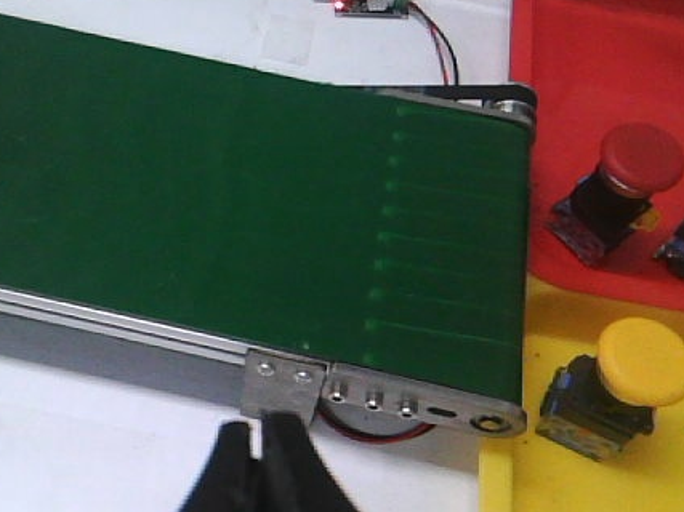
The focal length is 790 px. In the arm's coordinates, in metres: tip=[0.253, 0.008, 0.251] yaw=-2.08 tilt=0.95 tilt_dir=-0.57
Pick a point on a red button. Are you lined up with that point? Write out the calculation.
Red button: pixel (639, 156)
Going straight down, the gripper lands: below the image
Offset right in the image ~ 0.185 m
Offset up in the image ~ 0.203 m
Image right, in the arm's axes = (cos(yaw), sin(yaw)) = (cos(-2.08), sin(-2.08)) = (-0.487, -0.873)
Image up, in the arm's axes = (-sin(yaw), cos(yaw)) = (0.873, -0.487)
Move = offset right * image right + offset up * image up = 0.185 * (-0.487, -0.873) + 0.203 * (0.873, -0.487) = (0.087, -0.260) m
Target = tip + move = (0.253, 0.008) + (0.087, -0.260) = (0.340, -0.252) m
Distance to move = sqrt(0.087**2 + (-0.260)**2) = 0.274 m
Lined up (within 0.02 m)? 0.274 >= 0.02, so no
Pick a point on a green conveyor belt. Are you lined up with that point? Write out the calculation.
Green conveyor belt: pixel (252, 207)
Going straight down, the gripper lands: below the image
Offset right in the image ~ 0.008 m
Offset up in the image ~ 0.176 m
Image right, in the arm's axes = (cos(yaw), sin(yaw)) = (cos(-2.08), sin(-2.08)) = (-0.487, -0.873)
Image up, in the arm's axes = (-sin(yaw), cos(yaw)) = (0.873, -0.487)
Move = offset right * image right + offset up * image up = 0.008 * (-0.487, -0.873) + 0.176 * (0.873, -0.487) = (0.150, -0.093) m
Target = tip + move = (0.253, 0.008) + (0.150, -0.093) = (0.403, -0.085) m
Distance to move = sqrt(0.150**2 + (-0.093)**2) = 0.176 m
Lined up (within 0.02 m)? 0.176 >= 0.02, so no
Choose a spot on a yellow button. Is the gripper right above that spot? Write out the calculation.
Yellow button: pixel (644, 359)
Going straight down, the gripper lands: below the image
Offset right in the image ~ 0.161 m
Offset up in the image ~ 0.103 m
Image right, in the arm's axes = (cos(yaw), sin(yaw)) = (cos(-2.08), sin(-2.08)) = (-0.487, -0.873)
Image up, in the arm's axes = (-sin(yaw), cos(yaw)) = (0.873, -0.487)
Move = offset right * image right + offset up * image up = 0.161 * (-0.487, -0.873) + 0.103 * (0.873, -0.487) = (0.012, -0.191) m
Target = tip + move = (0.253, 0.008) + (0.012, -0.191) = (0.265, -0.183) m
Distance to move = sqrt(0.012**2 + (-0.191)**2) = 0.191 m
Lined up (within 0.02 m)? 0.191 >= 0.02, so no
